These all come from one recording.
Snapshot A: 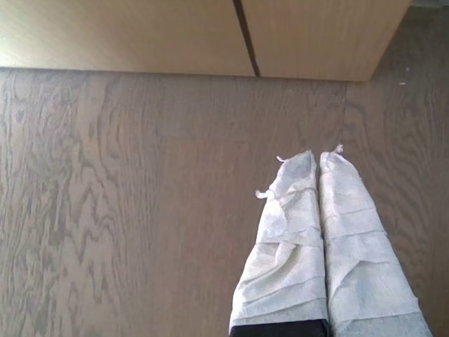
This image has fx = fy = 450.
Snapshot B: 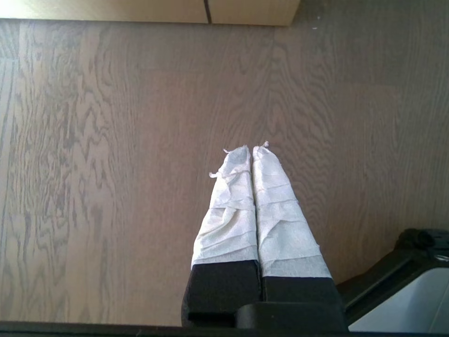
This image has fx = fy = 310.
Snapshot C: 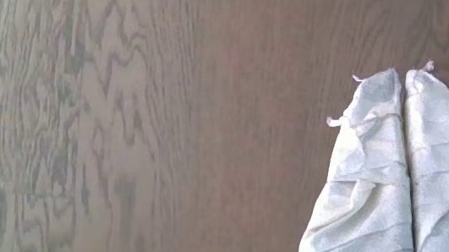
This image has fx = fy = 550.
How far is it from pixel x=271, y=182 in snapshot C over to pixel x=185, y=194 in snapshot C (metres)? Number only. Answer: 0.098
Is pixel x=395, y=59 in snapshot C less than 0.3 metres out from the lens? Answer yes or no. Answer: No
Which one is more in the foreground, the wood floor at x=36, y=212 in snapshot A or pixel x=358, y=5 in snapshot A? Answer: pixel x=358, y=5 in snapshot A
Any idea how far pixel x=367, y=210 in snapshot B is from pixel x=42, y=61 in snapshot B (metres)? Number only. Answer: 0.709
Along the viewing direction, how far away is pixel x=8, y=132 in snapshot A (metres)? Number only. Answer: 0.686
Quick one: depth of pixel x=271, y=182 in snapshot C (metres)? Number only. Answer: 0.610
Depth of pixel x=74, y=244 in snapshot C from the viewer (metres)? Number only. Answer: 0.673
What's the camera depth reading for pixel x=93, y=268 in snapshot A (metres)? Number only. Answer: 0.648
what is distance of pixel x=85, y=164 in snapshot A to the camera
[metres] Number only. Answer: 0.665
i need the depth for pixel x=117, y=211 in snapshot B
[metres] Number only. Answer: 0.605
